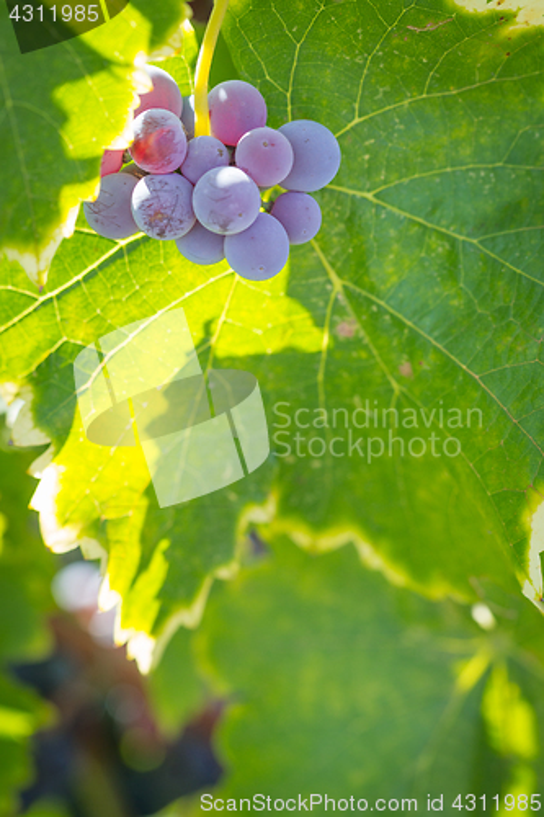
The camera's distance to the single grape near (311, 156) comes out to 16.2 centimetres.
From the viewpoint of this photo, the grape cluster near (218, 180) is 15.0 centimetres away.
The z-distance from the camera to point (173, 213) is 15.5 centimetres.
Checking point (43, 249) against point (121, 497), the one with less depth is point (43, 249).
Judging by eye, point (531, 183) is 19.3 centimetres from the camera.
